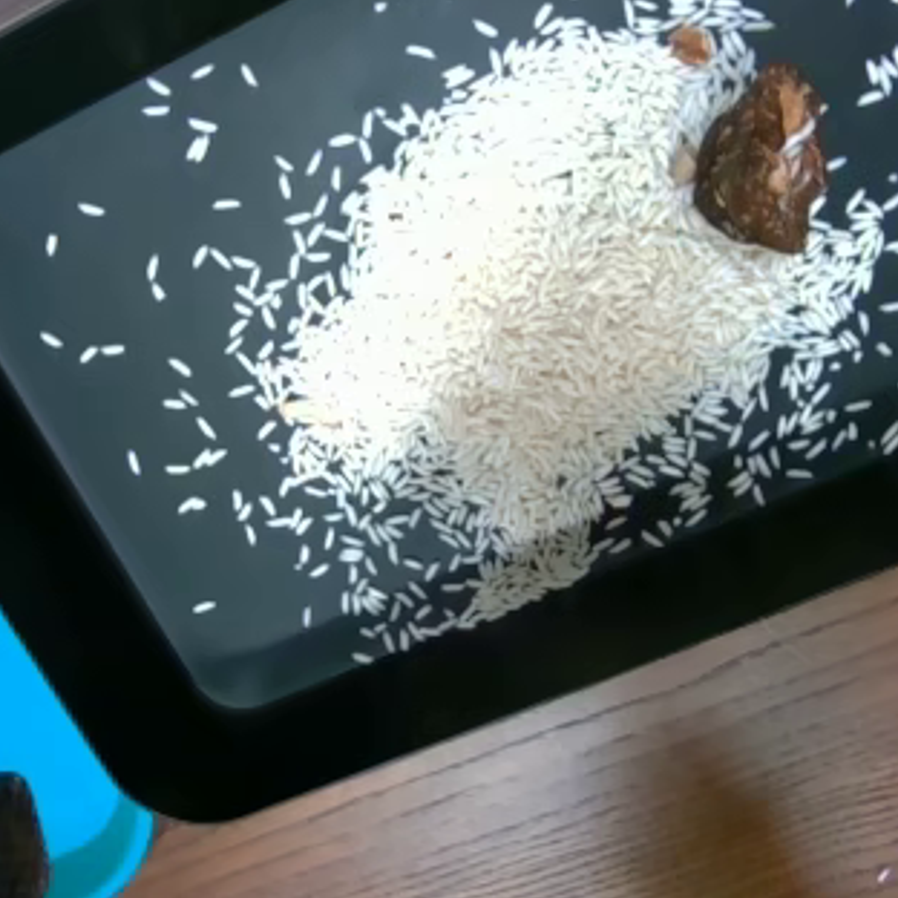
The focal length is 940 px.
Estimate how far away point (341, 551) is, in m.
0.262
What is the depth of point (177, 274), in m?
0.239
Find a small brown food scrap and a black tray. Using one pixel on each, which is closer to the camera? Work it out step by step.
Small brown food scrap: at (758, 156), depth ≈ 19.9 cm
Black tray: at (200, 758), depth ≈ 26.3 cm
Depths: 19.9 < 26.3
Answer: small brown food scrap
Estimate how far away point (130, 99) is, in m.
0.227
